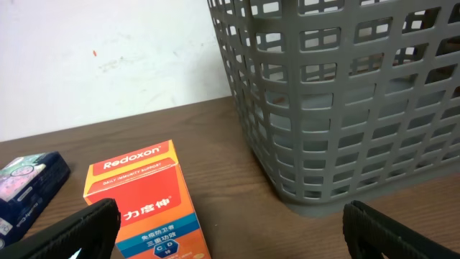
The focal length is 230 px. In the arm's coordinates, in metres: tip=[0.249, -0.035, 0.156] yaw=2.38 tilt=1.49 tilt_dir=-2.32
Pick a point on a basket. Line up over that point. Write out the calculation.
Basket: pixel (341, 65)
Where the gripper would land: below the image
Gap right in the image ≈ 0.079 m
Gap up in the image ≈ 0.094 m
Image right, in the arm's axes = (cos(yaw), sin(yaw)) = (cos(2.38), sin(2.38)) = (-0.724, 0.690)
Image up, in the arm's axes = (-sin(yaw), cos(yaw)) = (-0.690, -0.724)
Move = gap right × image right + gap up × image up = 0.079 × (-0.724, 0.690) + 0.094 × (-0.690, -0.724) = (-0.122, -0.014) m
New position = tip + move = (0.249, -0.035) + (-0.122, -0.014) = (0.127, -0.049) m
Length of the move = √((-0.122)² + (-0.014)²) = 0.123 m
Lined up already (within 0.02 m)? 0.123 ≥ 0.02, so no
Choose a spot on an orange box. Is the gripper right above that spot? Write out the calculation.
Orange box: pixel (138, 178)
Where the gripper would land: below the image
Gap right in the image ≈ -0.071 m
Gap up in the image ≈ 0.062 m
Image right, in the arm's axes = (cos(yaw), sin(yaw)) = (cos(2.38), sin(2.38)) = (-0.724, 0.690)
Image up, in the arm's axes = (-sin(yaw), cos(yaw)) = (-0.690, -0.724)
Move = gap right × image right + gap up × image up = -0.071 × (-0.724, 0.690) + 0.062 × (-0.690, -0.724) = (0.009, -0.094) m
New position = tip + move = (0.249, -0.035) + (0.009, -0.094) = (0.258, -0.129) m
Length of the move = √(0.009² + (-0.094)²) = 0.094 m
Lined up (within 0.02 m)? 0.094 ≥ 0.02, so no
